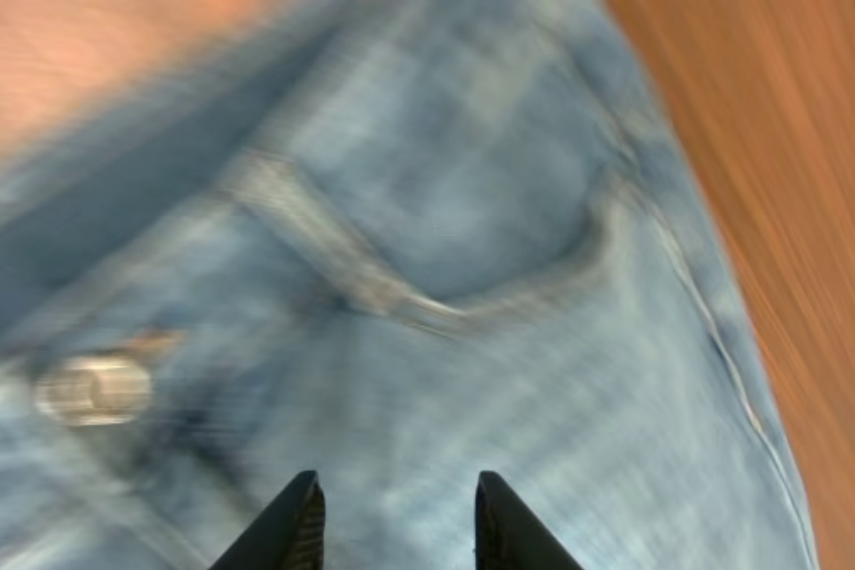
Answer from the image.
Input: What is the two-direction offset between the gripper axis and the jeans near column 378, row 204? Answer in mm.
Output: Move the gripper 7 millimetres to the left and 25 millimetres up.
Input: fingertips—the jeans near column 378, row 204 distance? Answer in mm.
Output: Close to 100 millimetres.
